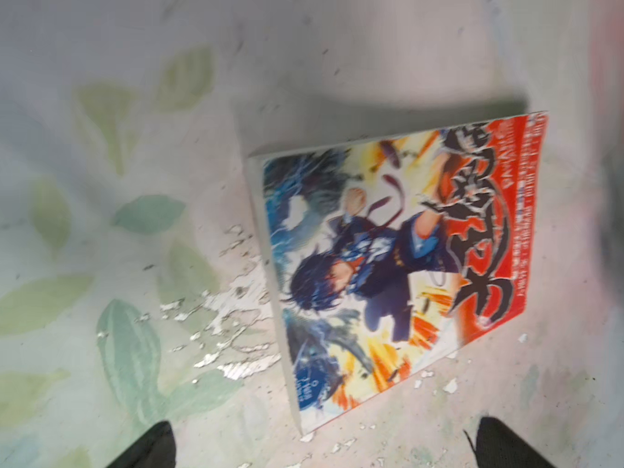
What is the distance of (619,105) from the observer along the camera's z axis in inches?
10.84

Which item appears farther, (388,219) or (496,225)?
(496,225)

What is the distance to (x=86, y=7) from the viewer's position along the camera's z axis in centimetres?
11.7

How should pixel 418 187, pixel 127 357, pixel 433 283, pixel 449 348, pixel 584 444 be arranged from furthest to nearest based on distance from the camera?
pixel 584 444 > pixel 449 348 > pixel 433 283 > pixel 418 187 > pixel 127 357

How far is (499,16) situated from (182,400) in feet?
0.92

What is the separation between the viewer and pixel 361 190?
15.8 centimetres

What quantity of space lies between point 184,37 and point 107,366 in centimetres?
13.5

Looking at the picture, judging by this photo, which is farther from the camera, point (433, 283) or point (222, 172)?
point (433, 283)

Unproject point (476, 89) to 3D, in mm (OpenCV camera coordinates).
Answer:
(107, -87, 199)

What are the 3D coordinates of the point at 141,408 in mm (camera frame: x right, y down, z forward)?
(-82, 79, 149)

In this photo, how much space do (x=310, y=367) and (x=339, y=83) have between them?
14.2 centimetres

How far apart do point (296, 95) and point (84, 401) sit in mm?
162

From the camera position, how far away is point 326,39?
0.503ft

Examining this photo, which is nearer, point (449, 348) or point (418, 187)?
point (418, 187)

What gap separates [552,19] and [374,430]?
0.30 m

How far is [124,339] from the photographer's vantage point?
14.2 centimetres

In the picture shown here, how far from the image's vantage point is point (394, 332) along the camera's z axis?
0.19 m

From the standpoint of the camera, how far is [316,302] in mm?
162

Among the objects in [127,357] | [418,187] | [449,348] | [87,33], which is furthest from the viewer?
[449,348]

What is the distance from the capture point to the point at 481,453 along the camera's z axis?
88 mm

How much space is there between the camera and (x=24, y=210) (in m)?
0.12

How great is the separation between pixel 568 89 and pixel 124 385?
13.81 inches

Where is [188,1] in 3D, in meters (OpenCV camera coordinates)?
(-0.048, -0.086, 0.129)
